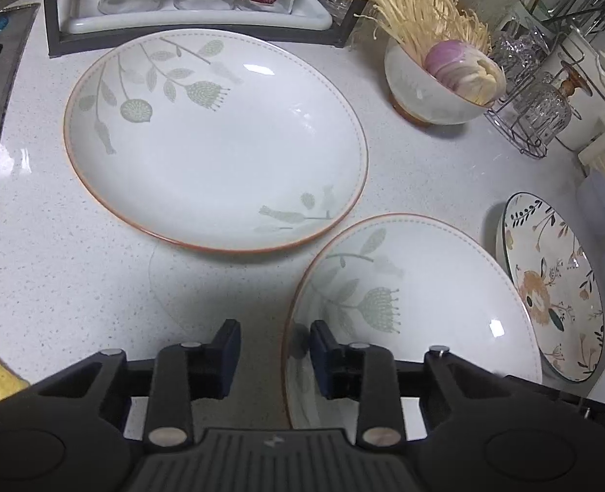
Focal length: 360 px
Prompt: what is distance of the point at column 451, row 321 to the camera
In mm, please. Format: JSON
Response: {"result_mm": 222}

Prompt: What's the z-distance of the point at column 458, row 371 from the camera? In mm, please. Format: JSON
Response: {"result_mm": 89}

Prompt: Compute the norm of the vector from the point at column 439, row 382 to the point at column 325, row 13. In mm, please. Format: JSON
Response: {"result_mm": 377}

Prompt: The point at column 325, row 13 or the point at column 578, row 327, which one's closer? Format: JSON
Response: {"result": "point at column 578, row 327"}

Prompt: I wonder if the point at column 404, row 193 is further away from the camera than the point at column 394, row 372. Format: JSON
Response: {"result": true}

